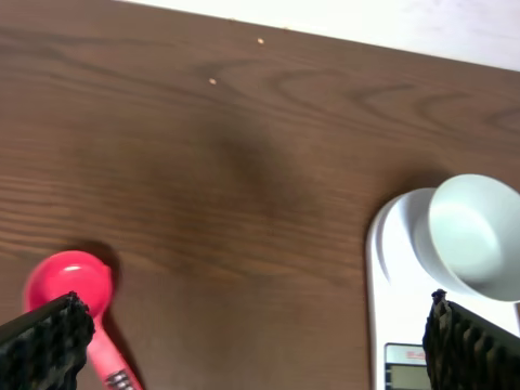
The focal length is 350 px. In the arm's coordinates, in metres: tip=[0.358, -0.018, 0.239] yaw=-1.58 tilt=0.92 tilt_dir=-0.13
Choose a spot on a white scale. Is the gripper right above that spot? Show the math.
White scale: at (403, 286)
Where the gripper would land: (212, 351)
Offset right in the image ≈ 0.171 m
Offset up in the image ≈ 0.058 m
Image right, in the arm's axes = (cos(yaw), sin(yaw)) = (cos(-1.58), sin(-1.58)) = (-0.009, -1.000)
Image up, in the arm's axes = (-sin(yaw), cos(yaw)) = (1.000, -0.009)
Move = offset right × image right + offset up × image up = 0.171 × (-0.009, -1.000) + 0.058 × (1.000, -0.009) = (0.056, -0.172) m
Goal = tip + move = (0.358, -0.018) + (0.056, -0.172) = (0.414, -0.190) m
Distance to move = √(0.056² + (-0.172)²) = 0.181 m
Lined up (within 0.02 m)? 0.181 ≥ 0.02, so no
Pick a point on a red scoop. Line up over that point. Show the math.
Red scoop: at (70, 271)
Where the gripper would land: (212, 351)
Offset right in the image ≈ -0.129 m
Offset up in the image ≈ 0.061 m
Image right, in the arm's axes = (cos(yaw), sin(yaw)) = (cos(-1.58), sin(-1.58)) = (-0.009, -1.000)
Image up, in the arm's axes = (-sin(yaw), cos(yaw)) = (1.000, -0.009)
Move = offset right × image right + offset up × image up = -0.129 × (-0.009, -1.000) + 0.061 × (1.000, -0.009) = (0.062, 0.128) m
Goal = tip + move = (0.358, -0.018) + (0.062, 0.128) = (0.420, 0.110) m
Distance to move = √(0.062² + 0.128²) = 0.142 m
Lined up before moving (within 0.02 m)? 0.142 ≥ 0.02, so no
